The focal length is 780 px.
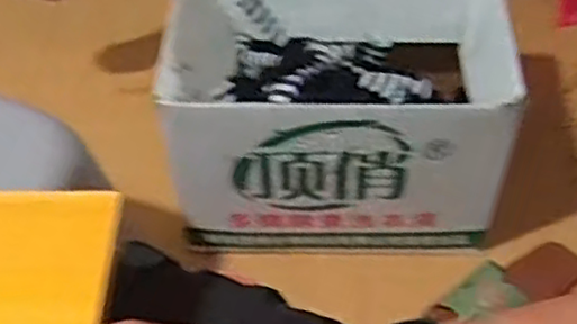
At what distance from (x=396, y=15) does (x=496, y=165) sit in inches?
10.17

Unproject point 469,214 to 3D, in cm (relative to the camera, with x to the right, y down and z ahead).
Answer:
(21.2, 6.1, 90.1)

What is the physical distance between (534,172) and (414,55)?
0.221 m

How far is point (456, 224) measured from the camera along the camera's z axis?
921 mm

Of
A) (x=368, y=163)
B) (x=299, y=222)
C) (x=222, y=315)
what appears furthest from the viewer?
(x=299, y=222)

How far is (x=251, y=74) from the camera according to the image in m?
0.965

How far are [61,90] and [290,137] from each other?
566 mm

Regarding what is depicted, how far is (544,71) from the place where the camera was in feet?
3.762

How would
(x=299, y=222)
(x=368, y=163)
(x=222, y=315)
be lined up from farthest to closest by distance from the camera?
(x=299, y=222)
(x=368, y=163)
(x=222, y=315)

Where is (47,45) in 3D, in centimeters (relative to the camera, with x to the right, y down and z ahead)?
(-36.3, -17.5, 120.6)

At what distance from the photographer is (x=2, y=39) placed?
1.214 meters

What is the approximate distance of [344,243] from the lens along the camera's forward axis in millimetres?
955

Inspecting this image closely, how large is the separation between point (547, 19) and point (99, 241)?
3.058ft

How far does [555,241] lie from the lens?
986 millimetres

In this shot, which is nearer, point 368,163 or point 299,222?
point 368,163

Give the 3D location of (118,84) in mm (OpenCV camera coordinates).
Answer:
(-249, -112, 1167)

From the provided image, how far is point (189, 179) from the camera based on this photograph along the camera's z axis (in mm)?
887

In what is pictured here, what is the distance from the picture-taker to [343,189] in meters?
0.873

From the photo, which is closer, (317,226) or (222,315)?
(222,315)

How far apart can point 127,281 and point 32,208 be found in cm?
8.5

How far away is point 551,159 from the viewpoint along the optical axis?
1031 mm

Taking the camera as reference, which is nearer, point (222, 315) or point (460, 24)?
point (222, 315)

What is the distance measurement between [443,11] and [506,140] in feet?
0.791
